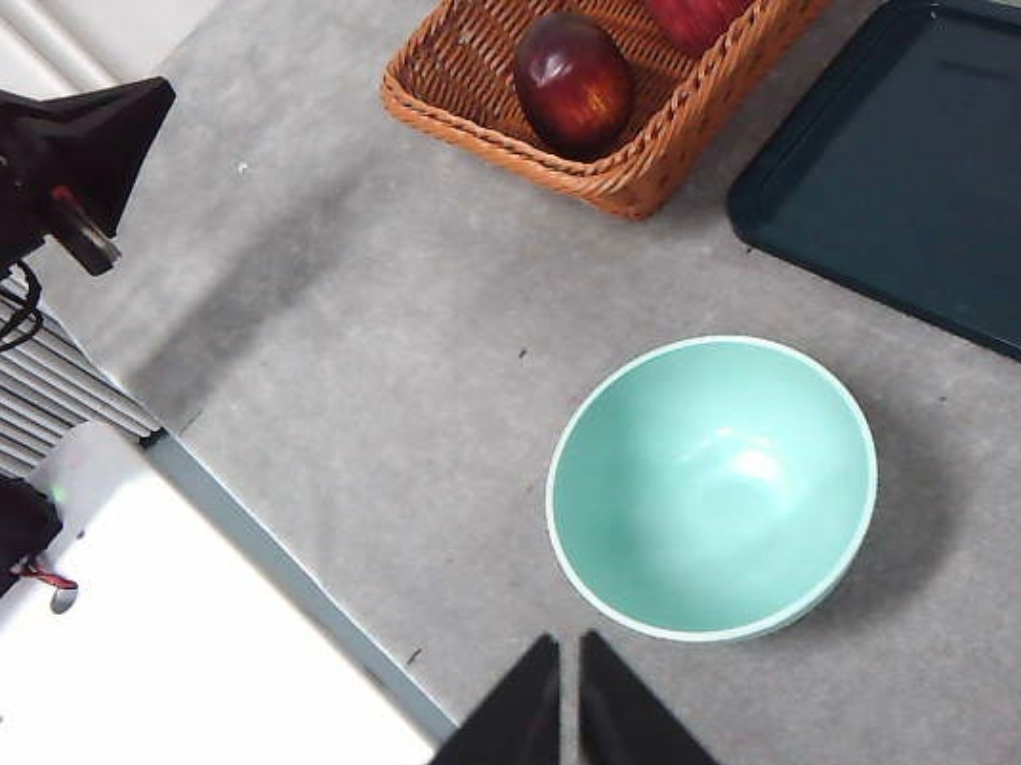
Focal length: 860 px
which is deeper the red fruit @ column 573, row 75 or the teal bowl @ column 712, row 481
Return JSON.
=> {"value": "red fruit"}
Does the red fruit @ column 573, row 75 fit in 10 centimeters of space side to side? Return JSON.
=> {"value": true}
